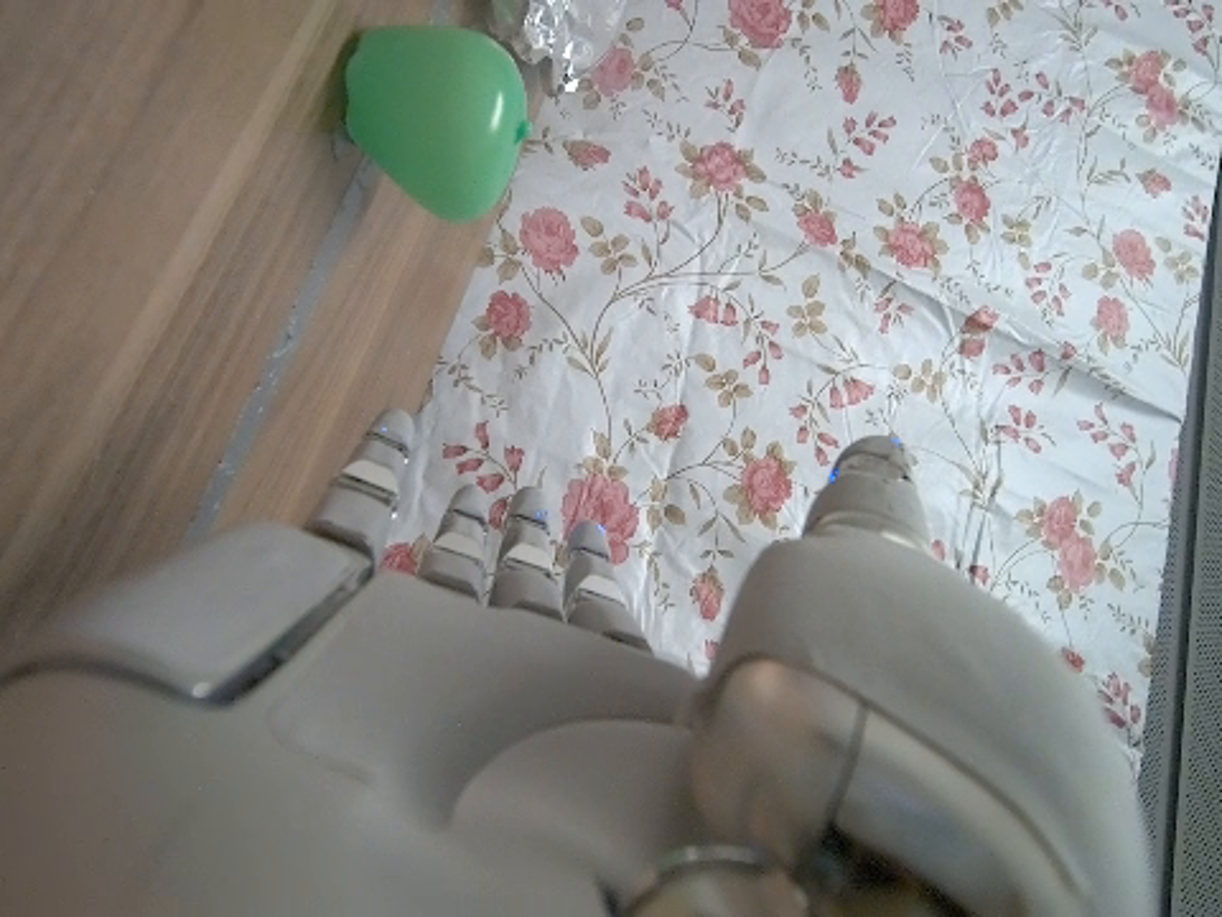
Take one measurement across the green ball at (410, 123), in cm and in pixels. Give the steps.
Physical size ≈ 7.7 cm
Endpoints: (344, 123), (528, 123)
Size in pixels = 528 - 344 = 184 px
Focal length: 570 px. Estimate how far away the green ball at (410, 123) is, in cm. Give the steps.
Distance from the camera = focal length · physical size / size in pixels = 570 · 7.7 / 184 = 23.9 cm
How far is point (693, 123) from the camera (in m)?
0.64
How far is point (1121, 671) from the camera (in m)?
0.64
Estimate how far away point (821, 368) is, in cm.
63.5
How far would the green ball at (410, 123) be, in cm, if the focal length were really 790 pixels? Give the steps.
Distance from the camera = focal length · physical size / size in pixels = 790 · 7.7 / 184 = 33.1 cm
